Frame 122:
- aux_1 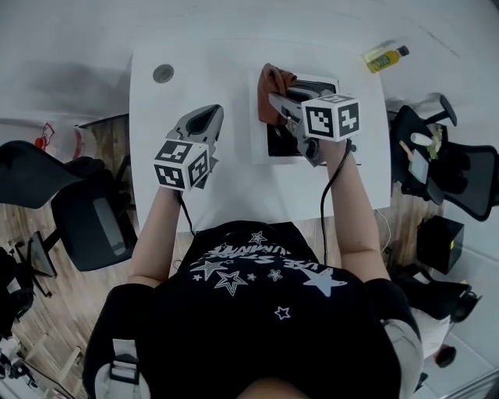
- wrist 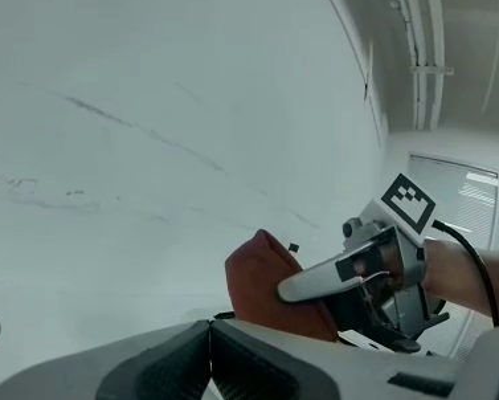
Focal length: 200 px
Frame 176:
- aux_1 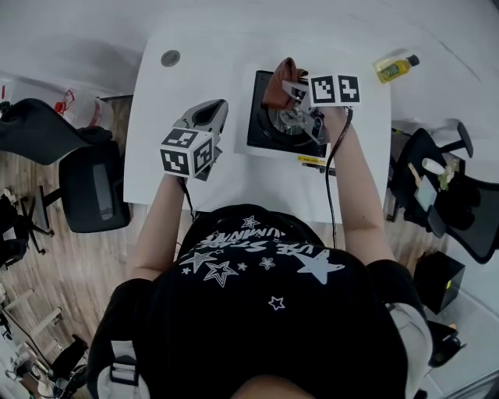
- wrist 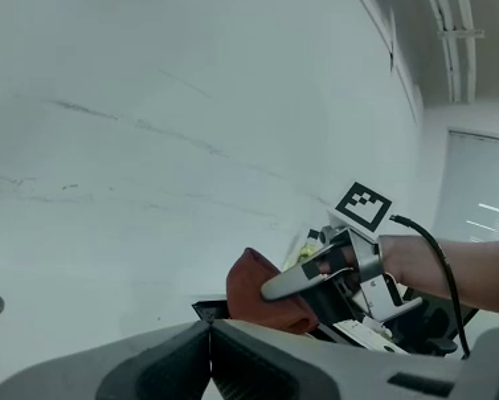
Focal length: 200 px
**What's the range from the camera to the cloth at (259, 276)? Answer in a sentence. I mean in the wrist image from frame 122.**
The range from the camera to the cloth at (259, 276) is 7.8 inches.

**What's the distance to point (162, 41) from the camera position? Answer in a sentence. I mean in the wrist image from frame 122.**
From the lens, point (162, 41) is about 11.7 inches away.

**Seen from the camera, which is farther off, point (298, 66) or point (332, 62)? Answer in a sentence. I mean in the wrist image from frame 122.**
Depth comparison of point (298, 66) and point (332, 62): the farther is point (332, 62).

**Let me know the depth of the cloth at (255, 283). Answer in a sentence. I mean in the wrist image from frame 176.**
Measured from the camera, the cloth at (255, 283) is 9.9 inches away.

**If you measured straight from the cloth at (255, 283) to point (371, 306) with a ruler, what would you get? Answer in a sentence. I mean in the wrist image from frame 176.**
The straight-line distance between the cloth at (255, 283) and point (371, 306) is 5.6 inches.

